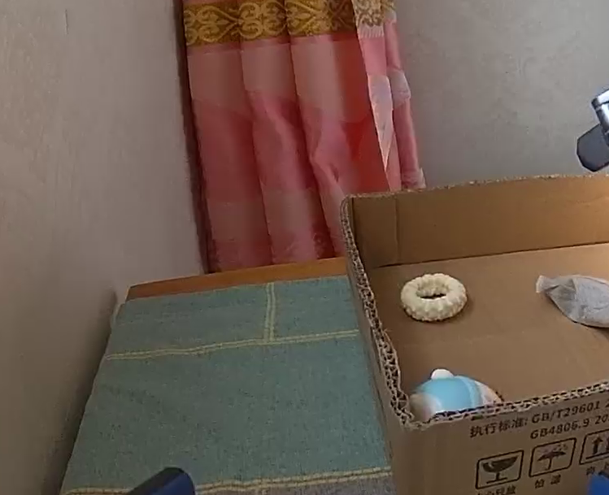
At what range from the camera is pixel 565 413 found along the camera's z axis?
0.213 metres

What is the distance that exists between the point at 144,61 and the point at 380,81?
359 millimetres

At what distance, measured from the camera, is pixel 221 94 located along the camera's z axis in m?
0.798

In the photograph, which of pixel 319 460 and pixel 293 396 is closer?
pixel 319 460

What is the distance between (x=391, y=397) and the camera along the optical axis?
0.744ft

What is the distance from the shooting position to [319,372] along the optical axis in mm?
366

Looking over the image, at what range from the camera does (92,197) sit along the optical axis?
0.461 m

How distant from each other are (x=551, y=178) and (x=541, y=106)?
2.909 ft

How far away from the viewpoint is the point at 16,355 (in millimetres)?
313

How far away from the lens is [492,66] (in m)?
1.187

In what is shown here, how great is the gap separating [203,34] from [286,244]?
0.315 meters

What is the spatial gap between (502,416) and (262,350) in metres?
0.209

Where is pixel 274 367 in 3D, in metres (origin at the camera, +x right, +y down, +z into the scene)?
(-0.020, 0.075, 0.376)

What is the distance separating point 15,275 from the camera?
32.5cm

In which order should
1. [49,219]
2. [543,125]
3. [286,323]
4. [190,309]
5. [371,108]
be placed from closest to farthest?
[49,219] < [286,323] < [190,309] < [371,108] < [543,125]

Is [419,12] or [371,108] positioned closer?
[371,108]

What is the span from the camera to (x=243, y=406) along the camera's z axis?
345 millimetres

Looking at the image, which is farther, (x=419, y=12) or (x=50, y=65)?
(x=419, y=12)

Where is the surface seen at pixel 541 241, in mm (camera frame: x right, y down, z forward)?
(185, -7, 452)

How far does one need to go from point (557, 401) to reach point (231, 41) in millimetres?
686

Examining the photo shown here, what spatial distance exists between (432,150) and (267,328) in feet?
3.045

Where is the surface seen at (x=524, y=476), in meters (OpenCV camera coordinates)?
(0.090, 0.094, 0.227)

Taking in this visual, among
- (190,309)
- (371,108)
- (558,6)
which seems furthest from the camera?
(558,6)
